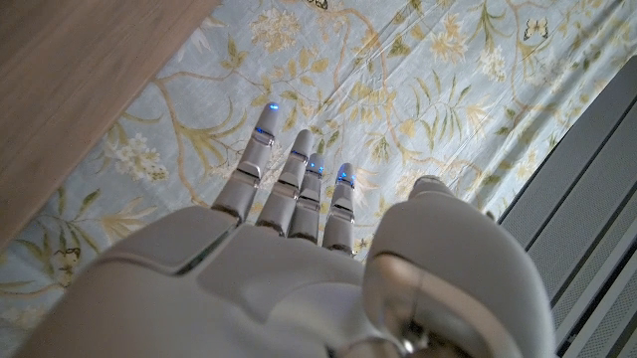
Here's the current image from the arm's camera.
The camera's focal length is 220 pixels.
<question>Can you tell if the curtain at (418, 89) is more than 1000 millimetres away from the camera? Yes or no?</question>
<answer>no</answer>
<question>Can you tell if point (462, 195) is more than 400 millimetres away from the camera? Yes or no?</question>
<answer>yes</answer>
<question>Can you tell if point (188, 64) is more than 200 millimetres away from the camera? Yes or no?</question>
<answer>yes</answer>
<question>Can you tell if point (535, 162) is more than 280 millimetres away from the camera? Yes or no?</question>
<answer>yes</answer>
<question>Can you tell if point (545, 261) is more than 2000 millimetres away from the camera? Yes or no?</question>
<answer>no</answer>
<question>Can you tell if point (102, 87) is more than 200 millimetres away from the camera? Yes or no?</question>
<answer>yes</answer>
